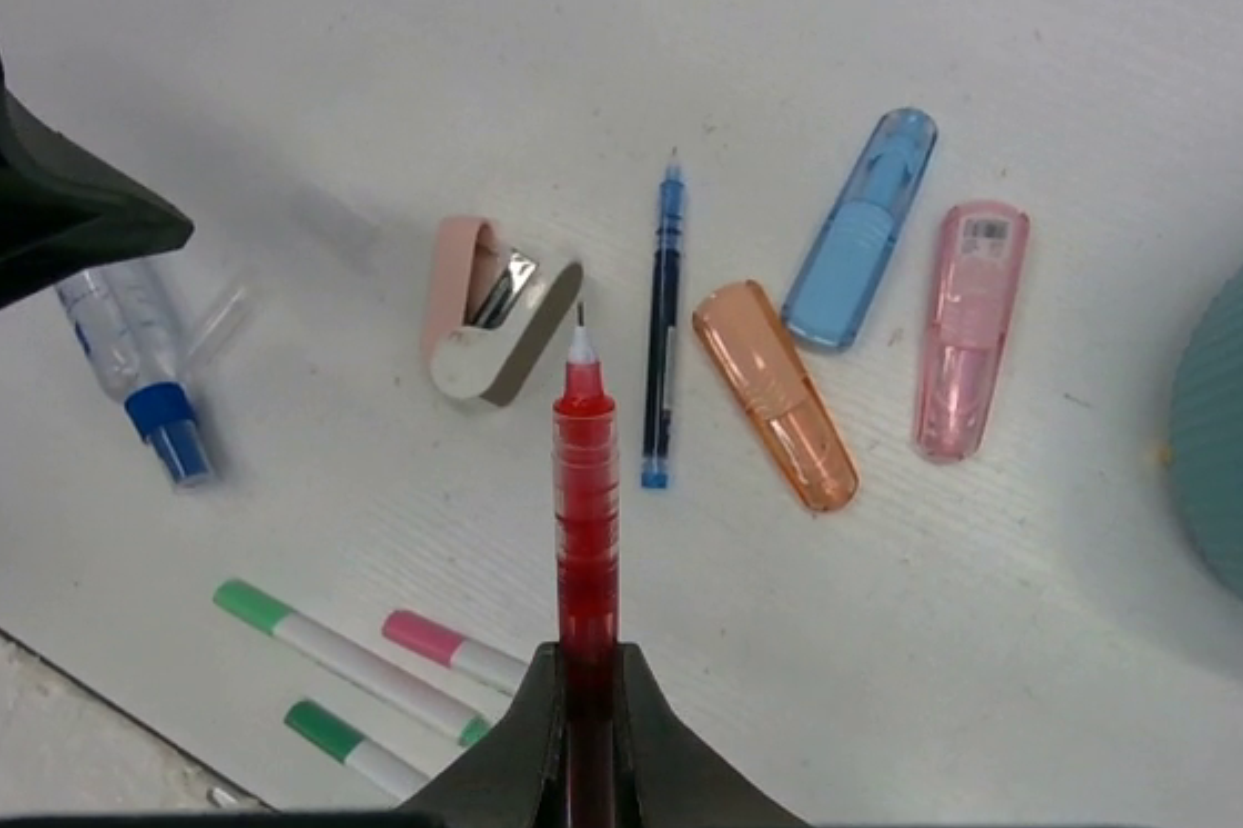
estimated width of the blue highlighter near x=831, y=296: 2 centimetres
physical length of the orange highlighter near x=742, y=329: 8 centimetres
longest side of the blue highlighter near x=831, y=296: 9 centimetres
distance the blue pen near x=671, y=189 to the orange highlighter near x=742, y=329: 6 centimetres
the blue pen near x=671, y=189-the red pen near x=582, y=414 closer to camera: the red pen
